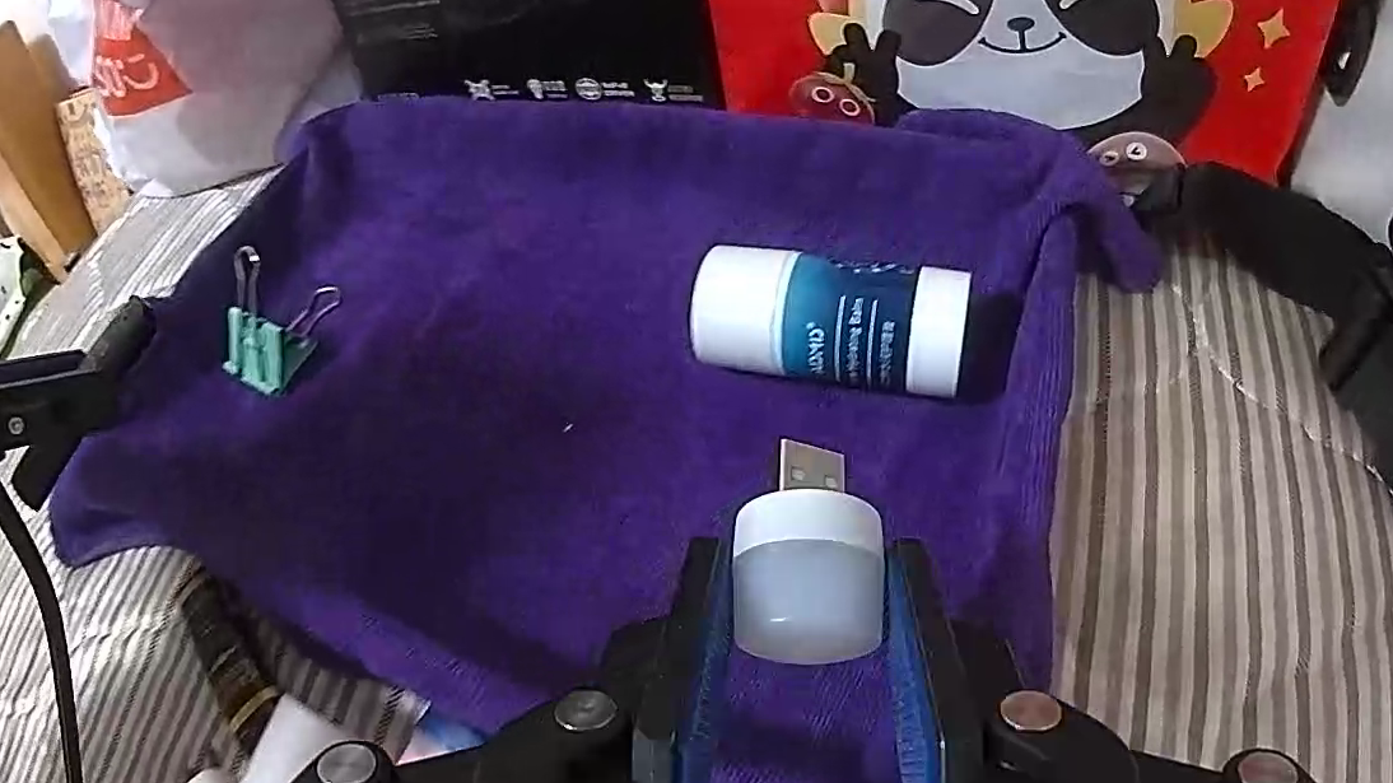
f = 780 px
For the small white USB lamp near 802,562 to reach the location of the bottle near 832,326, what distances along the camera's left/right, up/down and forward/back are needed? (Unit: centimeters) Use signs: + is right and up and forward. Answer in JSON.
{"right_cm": 0.7, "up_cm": 3.8, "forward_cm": 9.5}
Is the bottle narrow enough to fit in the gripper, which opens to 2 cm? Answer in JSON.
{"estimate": false}
